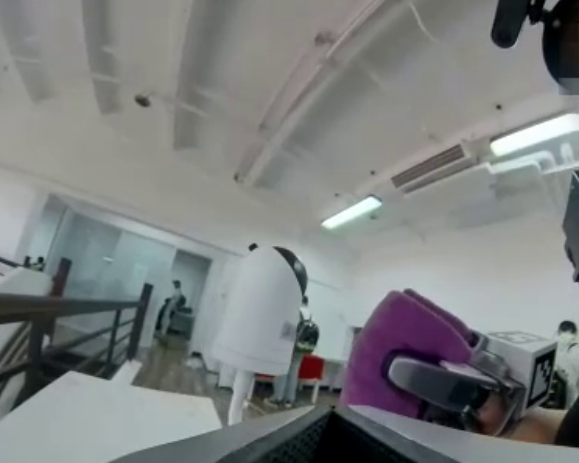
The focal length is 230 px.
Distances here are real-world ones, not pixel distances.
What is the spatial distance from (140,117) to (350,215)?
4.30 metres

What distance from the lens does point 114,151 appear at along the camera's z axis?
171.13 inches

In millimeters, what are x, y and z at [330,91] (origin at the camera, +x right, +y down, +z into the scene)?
(458, -1733, 2800)

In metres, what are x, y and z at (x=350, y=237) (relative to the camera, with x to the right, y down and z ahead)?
(1.452, 0.120, 5.548)

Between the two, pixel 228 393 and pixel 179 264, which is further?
pixel 179 264

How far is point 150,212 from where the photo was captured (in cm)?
436.3

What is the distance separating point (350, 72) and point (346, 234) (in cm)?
358.0

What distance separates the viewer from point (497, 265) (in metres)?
2.77

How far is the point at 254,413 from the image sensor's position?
2729 millimetres

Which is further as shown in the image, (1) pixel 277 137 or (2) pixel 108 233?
(2) pixel 108 233

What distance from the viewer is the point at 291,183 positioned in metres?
4.76

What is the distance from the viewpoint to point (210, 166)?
5.02 metres

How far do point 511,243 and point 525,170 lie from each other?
1.14 m

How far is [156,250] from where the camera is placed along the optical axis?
5836mm

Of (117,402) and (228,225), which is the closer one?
(117,402)

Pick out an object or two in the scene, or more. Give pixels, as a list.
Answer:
- cloth (400, 345)

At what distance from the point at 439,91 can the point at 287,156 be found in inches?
92.45

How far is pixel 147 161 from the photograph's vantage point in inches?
179.16
